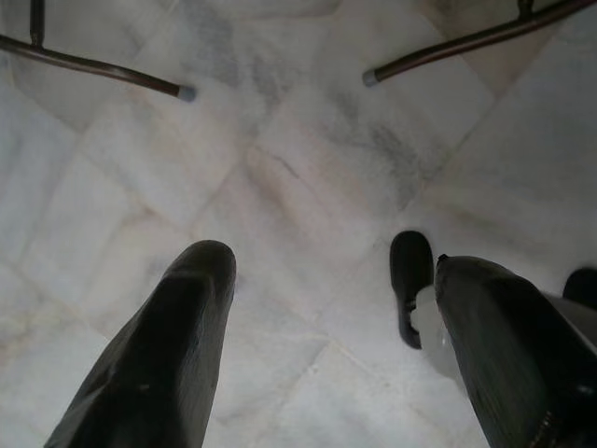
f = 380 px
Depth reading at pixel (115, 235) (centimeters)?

71.6

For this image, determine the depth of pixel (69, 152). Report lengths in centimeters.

73.2

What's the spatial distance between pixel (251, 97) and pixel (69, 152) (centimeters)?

37.5

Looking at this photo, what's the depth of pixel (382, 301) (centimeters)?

65.2

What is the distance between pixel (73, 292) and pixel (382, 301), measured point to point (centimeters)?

58.9

